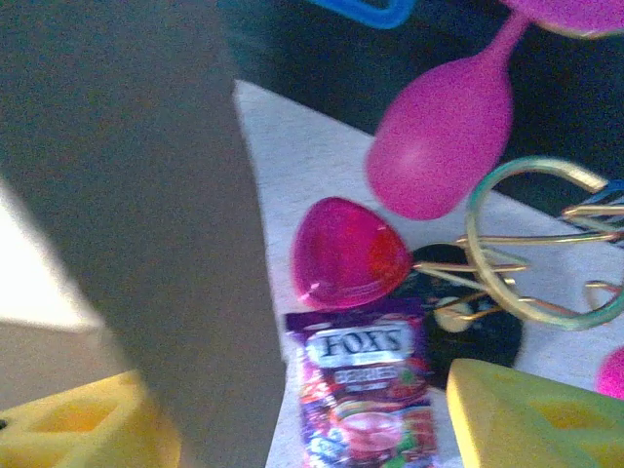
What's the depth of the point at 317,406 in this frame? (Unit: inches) 13.2 inches
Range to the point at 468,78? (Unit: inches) 7.8 inches
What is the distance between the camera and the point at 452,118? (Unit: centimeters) 21.1 centimeters
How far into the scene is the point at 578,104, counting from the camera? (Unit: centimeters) 32.5 centimeters
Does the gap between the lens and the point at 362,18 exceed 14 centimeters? Yes
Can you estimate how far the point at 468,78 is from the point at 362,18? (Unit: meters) 0.188 meters
